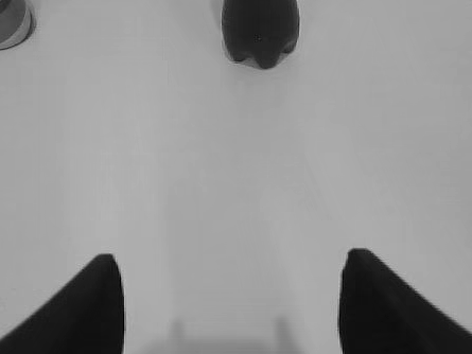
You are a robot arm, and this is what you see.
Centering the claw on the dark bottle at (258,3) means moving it 2.2 centimetres to the right and 3.8 centimetres up.
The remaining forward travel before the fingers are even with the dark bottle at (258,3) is 27.2 centimetres.
